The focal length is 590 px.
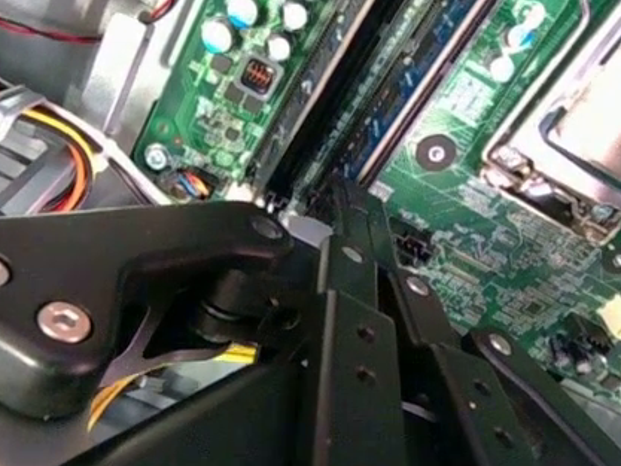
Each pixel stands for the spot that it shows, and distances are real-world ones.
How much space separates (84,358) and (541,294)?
0.172 metres

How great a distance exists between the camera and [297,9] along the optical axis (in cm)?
14.9

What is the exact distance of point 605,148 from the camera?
0.172 m

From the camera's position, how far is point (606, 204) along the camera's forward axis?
0.597ft

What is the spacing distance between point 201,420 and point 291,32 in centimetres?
11.2

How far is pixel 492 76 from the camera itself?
0.167 m

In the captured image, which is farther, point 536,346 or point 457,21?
point 536,346

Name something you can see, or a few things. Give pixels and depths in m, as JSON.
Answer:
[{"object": "glossy green board", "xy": [544, 258], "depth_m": 0.198}]

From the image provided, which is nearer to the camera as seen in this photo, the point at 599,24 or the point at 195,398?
the point at 195,398

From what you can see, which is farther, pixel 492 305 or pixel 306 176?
pixel 492 305

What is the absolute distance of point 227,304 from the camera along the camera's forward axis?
0.110 metres

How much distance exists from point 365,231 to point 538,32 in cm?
7.4

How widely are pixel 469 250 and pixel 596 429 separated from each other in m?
0.096

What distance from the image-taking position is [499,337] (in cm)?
12.5

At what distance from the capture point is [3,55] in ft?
0.596

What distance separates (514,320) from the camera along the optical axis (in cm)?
21.1

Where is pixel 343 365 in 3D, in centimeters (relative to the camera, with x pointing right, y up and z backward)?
(0.5, -1.9, -8.4)

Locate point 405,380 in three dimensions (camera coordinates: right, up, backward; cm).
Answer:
(1.7, -2.7, -10.7)
